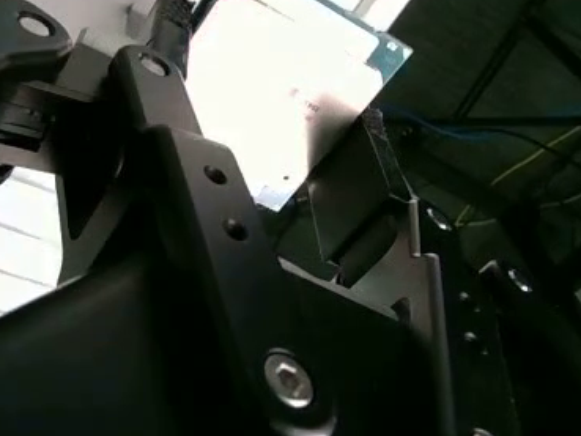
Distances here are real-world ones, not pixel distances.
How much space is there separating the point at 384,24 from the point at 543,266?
1.18 metres

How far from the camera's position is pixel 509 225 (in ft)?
4.94

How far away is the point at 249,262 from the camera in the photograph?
8.0cm

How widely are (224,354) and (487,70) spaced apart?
1333mm

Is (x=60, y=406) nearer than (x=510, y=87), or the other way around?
(x=60, y=406)

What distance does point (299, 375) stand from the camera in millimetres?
70

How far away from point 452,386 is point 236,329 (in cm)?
3.3

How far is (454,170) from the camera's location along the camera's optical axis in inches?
57.41

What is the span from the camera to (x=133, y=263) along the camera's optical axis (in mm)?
81

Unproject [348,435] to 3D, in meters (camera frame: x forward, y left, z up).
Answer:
(0.078, -0.007, -0.026)

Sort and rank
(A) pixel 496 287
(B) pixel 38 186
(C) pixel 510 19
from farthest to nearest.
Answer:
(C) pixel 510 19 > (B) pixel 38 186 > (A) pixel 496 287

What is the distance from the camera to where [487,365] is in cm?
9.5

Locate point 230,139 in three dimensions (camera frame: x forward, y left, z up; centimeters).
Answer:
(15.0, 1.5, 1.9)

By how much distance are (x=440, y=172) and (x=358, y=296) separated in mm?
1394

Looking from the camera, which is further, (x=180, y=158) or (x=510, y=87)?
(x=510, y=87)

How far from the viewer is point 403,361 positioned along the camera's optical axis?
0.10 m

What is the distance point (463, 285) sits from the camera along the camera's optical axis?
110 mm

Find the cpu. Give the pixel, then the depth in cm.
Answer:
(301,85), 14.4 cm
